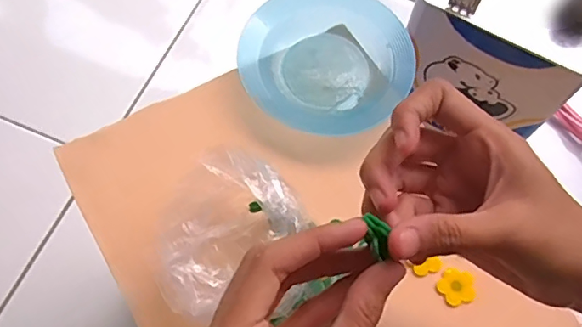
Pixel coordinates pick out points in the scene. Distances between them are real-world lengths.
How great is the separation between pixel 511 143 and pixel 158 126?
23.3 centimetres

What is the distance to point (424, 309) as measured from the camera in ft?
1.057

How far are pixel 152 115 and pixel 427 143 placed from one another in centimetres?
20.2

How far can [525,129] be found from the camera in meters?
0.487

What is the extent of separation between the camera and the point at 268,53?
0.382m

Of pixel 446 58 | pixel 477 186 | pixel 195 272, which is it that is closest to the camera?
pixel 477 186

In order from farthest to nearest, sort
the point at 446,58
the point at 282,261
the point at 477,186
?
the point at 446,58 > the point at 477,186 > the point at 282,261

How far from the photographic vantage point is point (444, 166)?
23.7 cm

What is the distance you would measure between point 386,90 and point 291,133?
80 millimetres

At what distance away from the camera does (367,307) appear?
0.657ft

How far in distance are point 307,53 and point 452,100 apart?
18.7 cm

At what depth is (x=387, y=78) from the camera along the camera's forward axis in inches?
14.97

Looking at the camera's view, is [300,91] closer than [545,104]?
Yes

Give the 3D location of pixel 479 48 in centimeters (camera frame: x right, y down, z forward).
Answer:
(16.9, -10.3, 43.7)

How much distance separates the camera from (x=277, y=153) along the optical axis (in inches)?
14.21

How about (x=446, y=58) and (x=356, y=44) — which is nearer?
(x=356, y=44)

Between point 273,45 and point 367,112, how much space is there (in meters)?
0.091

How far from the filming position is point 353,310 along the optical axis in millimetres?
200

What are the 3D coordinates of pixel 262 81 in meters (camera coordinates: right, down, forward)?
(-0.021, -0.062, 0.369)

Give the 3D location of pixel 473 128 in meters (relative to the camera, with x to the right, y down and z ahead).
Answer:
(0.081, -0.016, 0.219)

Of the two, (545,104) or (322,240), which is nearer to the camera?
(322,240)

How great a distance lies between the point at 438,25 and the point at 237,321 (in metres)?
0.347

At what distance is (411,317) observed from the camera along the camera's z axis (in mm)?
319
